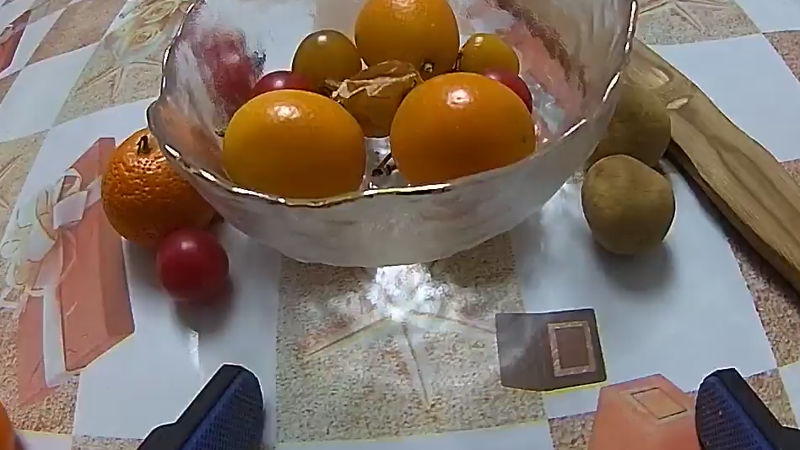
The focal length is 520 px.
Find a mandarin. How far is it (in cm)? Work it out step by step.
Location: (460, 122)
Edge pixels: (390, 143), (524, 106)
Size in pixels = √((524 - 390)² + (143 - 106)²) = 139 px
True size ≈ 3.3 cm
Depth = focal length × true size / size in pixels = 520 × 3.3 / 139 = 12.3 cm
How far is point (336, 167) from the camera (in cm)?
12.1
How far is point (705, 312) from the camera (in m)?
0.124
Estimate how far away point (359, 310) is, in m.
0.125
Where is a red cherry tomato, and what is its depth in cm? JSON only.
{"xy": [192, 263], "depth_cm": 11.6}
